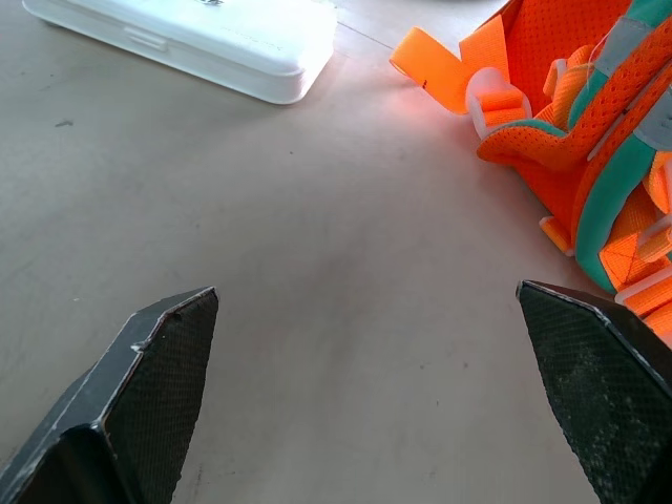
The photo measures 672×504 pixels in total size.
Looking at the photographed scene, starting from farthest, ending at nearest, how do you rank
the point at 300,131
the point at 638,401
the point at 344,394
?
the point at 300,131 > the point at 344,394 > the point at 638,401

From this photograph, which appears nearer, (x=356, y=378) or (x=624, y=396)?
(x=624, y=396)

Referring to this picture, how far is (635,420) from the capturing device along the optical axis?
0.062 metres

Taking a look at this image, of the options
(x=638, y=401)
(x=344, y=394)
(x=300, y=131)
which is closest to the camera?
(x=638, y=401)

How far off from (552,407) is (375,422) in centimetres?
6.6

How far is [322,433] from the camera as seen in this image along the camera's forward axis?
13.4cm

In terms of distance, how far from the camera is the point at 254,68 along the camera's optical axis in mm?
216

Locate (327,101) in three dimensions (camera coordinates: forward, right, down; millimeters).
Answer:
(243, -2, -90)

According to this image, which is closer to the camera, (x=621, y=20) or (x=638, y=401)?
(x=638, y=401)

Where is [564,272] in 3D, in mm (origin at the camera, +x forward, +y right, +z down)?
(206, 117, 10)

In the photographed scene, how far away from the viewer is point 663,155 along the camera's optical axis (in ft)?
0.499

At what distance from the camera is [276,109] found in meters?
0.228

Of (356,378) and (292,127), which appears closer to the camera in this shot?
(356,378)

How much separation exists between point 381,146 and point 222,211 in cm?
10.1

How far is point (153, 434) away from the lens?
0.219 feet

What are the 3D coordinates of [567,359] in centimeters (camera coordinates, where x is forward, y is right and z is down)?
(8.0, 4.6, 2.1)

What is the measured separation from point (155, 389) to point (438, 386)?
0.108 m

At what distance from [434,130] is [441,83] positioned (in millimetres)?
28

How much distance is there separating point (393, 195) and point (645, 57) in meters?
0.111

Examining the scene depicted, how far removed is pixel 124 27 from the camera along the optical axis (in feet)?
0.672

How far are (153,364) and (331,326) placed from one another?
0.094 metres

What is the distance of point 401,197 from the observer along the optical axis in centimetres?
20.9

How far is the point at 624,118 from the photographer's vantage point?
164 millimetres
